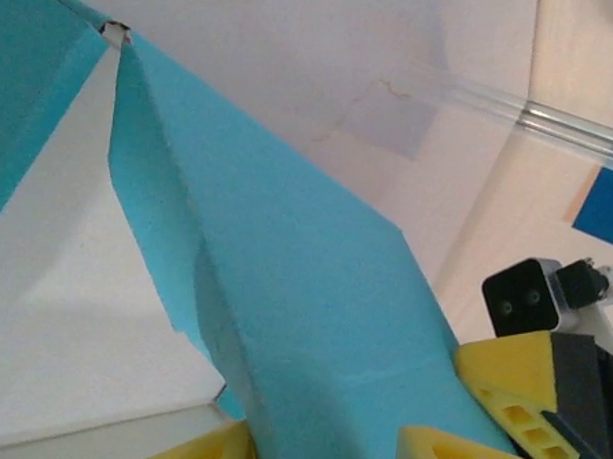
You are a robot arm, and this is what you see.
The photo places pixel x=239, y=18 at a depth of 188 mm.
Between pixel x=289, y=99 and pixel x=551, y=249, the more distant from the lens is pixel x=551, y=249.
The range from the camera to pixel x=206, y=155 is 109 mm.
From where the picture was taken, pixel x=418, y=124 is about 395 mm away.
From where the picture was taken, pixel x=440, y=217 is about 596 mm away.
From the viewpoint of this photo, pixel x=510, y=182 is 775 mm away.
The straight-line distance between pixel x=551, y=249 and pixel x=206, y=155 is 722 mm.
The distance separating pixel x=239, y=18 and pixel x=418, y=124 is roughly 232 mm.
